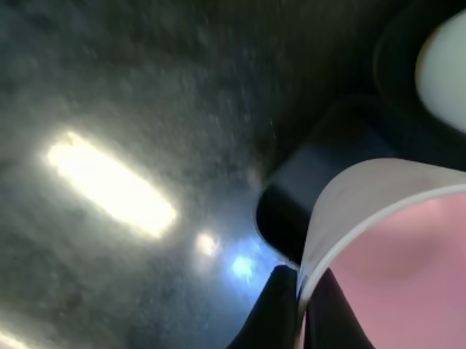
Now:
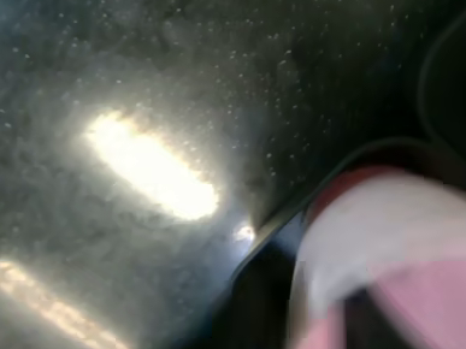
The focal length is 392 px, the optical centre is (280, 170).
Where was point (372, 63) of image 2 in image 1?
[335, 61]
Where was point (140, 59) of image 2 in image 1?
[174, 59]
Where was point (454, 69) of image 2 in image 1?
[389, 65]
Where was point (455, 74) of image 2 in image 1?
[390, 68]
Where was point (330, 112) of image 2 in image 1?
[308, 96]
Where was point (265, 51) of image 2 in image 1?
[262, 53]
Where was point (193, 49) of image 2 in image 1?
[212, 52]
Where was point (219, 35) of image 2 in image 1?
[231, 42]
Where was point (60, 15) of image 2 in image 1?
[117, 27]
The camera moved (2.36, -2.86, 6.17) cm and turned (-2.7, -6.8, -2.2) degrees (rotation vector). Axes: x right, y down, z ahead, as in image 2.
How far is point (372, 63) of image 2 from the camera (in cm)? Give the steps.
In image 1: (335, 61)
Lens distortion: small
Without the rotation = (335, 61) rotated by (2.7, 6.8, 2.2) degrees = (389, 41)
Disparity in y = 41 - 63 = -22 px
Pixels from centre = 41 - 170 = -129 px
Depth = (focal length * move down - pixels from centre * move ahead) / disparity = (392 * (-2.86) - (-129) * 6.17) / (-22) = (-1121.12 - (-795.93)) / (-22) = -325.19 / (-22) = 14.8 cm
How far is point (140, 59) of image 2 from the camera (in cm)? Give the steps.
In image 1: (174, 59)
Lens distortion: small
Without the rotation = (174, 59) rotated by (2.7, 6.8, 2.2) degrees = (226, 39)
Disparity in x = 226 - 140 = 86 px
Pixels from centre = 226 - 280 = -54 px
Depth = (focal length * move right - pixels from centre * move ahead) / disparity = (392 * 2.36 - (-54) * 6.17) / 86 = (925.12 - (-333.18)) / 86 = 1258.3 / 86 = 14.6 cm
